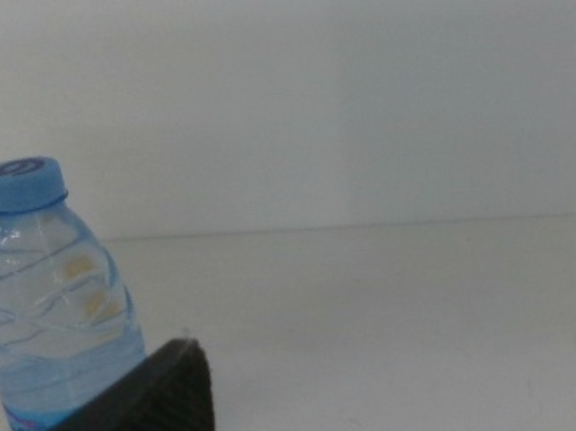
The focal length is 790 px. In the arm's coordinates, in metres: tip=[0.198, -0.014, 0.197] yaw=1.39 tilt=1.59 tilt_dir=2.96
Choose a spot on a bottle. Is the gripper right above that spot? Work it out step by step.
Bottle: at (67, 348)
Going straight down, the gripper lands: below the picture
Gap right in the picture: about -0.163 m
Gap up in the picture: about 0.196 m
Picture right, in the arm's axes = (cos(yaw), sin(yaw)) = (cos(1.39), sin(1.39)) = (0.180, 0.984)
Picture up, in the arm's axes = (-sin(yaw), cos(yaw)) = (-0.984, 0.180)
Move = gap right * picture right + gap up * picture up = -0.163 * (0.180, 0.984) + 0.196 * (-0.984, 0.180) = (-0.222, -0.125) m
Target = tip + move = (0.198, -0.014) + (-0.222, -0.125) = (-0.024, -0.139) m
Length of the move = sqrt((-0.222)^2 + (-0.125)^2) = 0.255 m
Lined up (within 0.02 m)? 0.255 >= 0.02, so no
